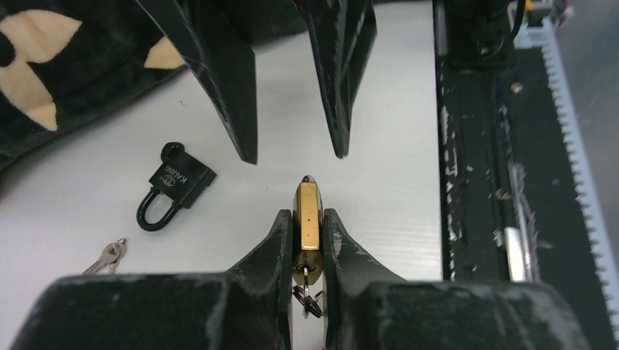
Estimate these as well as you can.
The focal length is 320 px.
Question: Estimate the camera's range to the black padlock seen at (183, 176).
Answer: About 32.0 cm

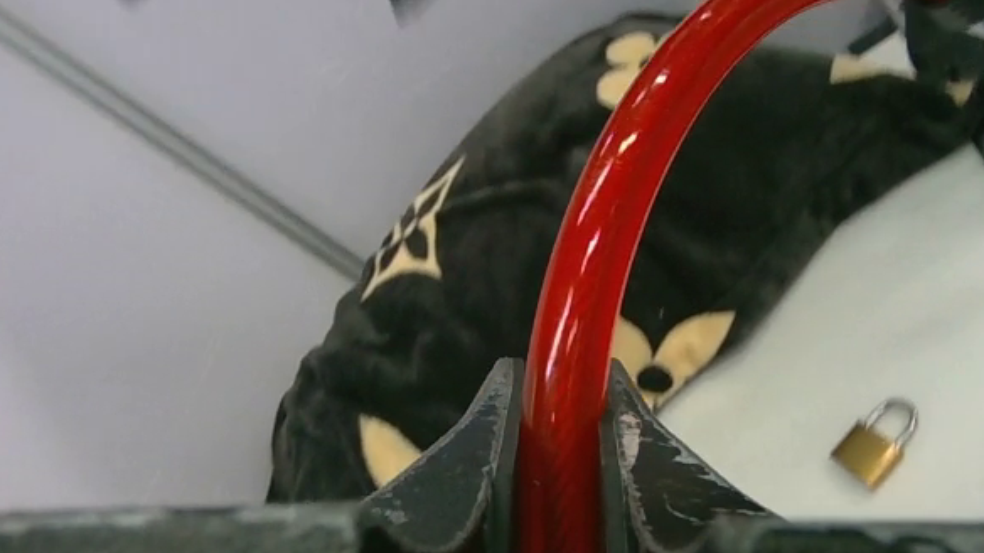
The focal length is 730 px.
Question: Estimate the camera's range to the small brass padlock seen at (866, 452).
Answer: About 45.9 cm

